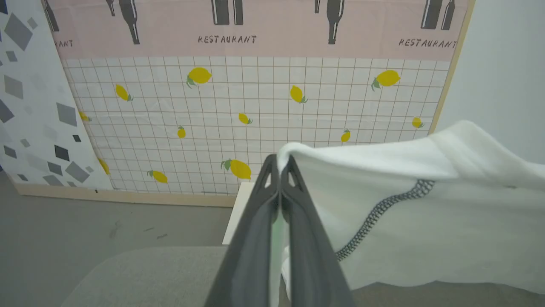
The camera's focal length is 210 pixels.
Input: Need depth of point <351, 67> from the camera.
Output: That's 64.4 cm.
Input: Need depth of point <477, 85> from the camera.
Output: That's 79.6 cm.
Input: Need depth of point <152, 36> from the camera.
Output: That's 62.5 cm.
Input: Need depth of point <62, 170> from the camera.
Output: That's 88.8 cm.
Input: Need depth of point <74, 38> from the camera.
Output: That's 63.3 cm.
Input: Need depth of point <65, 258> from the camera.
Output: That's 71.9 cm.
